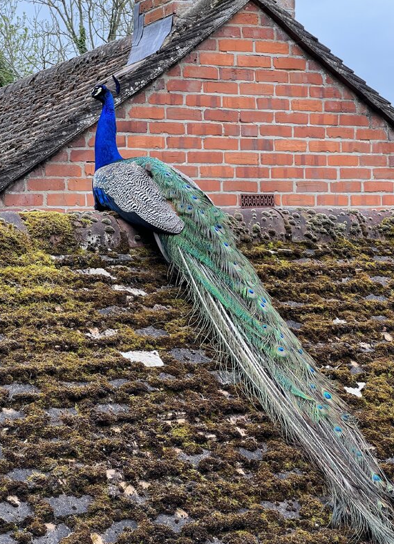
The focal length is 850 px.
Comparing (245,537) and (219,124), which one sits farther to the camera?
(219,124)

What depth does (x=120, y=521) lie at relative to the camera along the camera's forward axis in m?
2.26

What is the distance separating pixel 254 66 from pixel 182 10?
1.00 meters

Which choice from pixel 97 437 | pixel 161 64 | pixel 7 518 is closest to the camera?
pixel 7 518

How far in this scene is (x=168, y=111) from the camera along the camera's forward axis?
7.50 m

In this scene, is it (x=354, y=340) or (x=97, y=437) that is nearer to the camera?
(x=97, y=437)

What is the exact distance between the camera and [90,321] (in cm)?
319

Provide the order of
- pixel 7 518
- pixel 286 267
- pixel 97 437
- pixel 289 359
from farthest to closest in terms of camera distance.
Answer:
pixel 286 267
pixel 289 359
pixel 97 437
pixel 7 518

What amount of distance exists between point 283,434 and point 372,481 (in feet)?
1.09

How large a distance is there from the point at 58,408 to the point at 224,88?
5491 millimetres

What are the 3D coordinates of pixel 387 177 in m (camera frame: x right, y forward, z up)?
(1.88, 8.34, 0.93)

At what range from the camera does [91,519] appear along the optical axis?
7.31 feet

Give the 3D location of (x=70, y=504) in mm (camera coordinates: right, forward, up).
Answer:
(-340, 2263, -624)

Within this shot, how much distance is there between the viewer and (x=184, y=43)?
7.50 metres

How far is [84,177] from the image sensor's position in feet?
23.6

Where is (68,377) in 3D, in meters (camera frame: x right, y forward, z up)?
(-0.43, 2.81, -0.35)

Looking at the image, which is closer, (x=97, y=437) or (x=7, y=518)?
(x=7, y=518)

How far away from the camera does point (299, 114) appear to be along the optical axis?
26.2 feet

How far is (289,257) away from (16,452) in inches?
81.2

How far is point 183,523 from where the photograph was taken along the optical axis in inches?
90.7

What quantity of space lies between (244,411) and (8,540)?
1064 millimetres

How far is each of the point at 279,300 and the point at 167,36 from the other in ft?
16.0

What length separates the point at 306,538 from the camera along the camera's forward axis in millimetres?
2361
